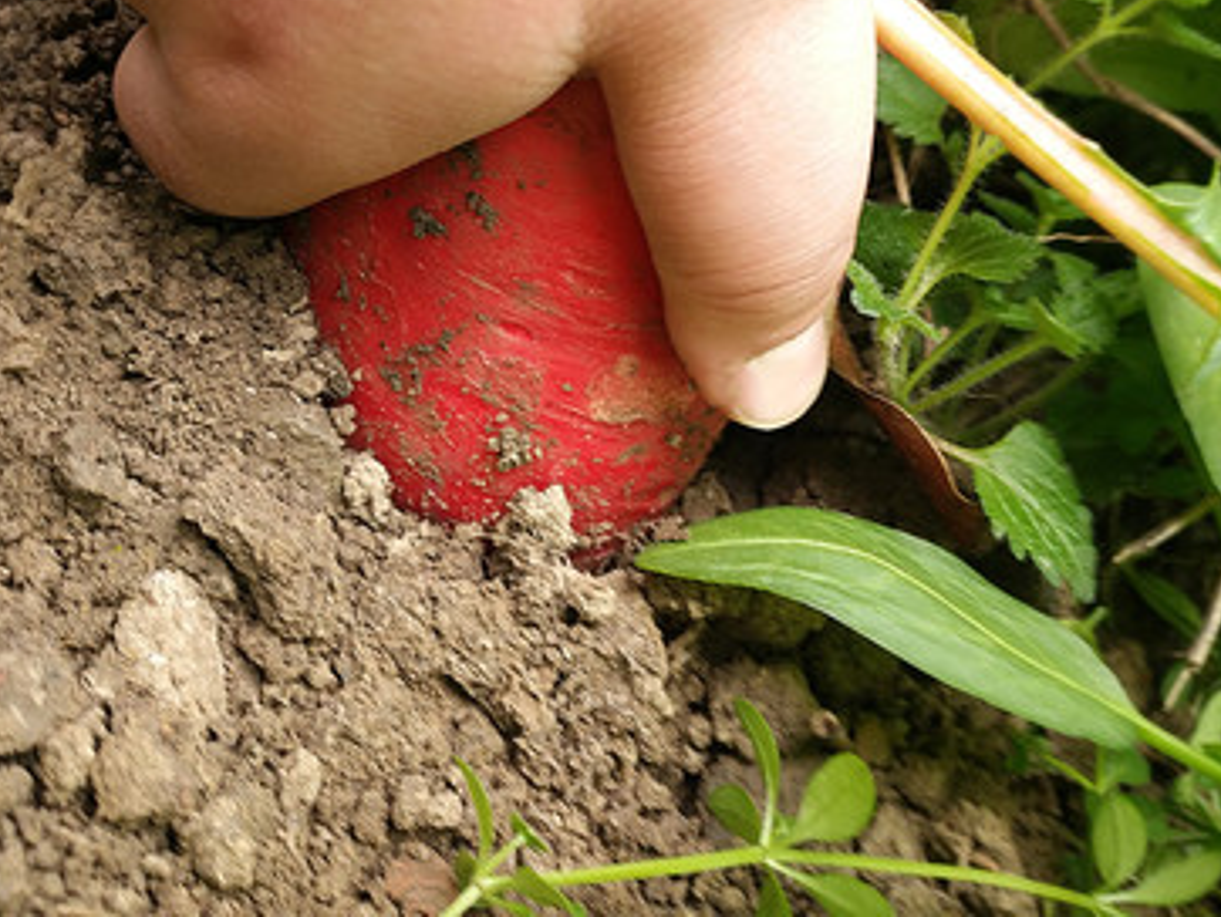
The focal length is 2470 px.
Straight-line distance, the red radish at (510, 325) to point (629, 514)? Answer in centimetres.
Just about 2.7 centimetres.
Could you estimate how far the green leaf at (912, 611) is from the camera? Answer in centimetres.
Looks like 24.1 centimetres.
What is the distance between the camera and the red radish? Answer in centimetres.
The red radish sits about 24.6 centimetres away.
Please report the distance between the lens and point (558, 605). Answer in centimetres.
Looks like 25.0 centimetres.
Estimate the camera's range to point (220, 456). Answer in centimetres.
Depth: 24.5 centimetres.
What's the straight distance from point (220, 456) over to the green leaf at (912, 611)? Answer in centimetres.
Approximately 7.0 centimetres.
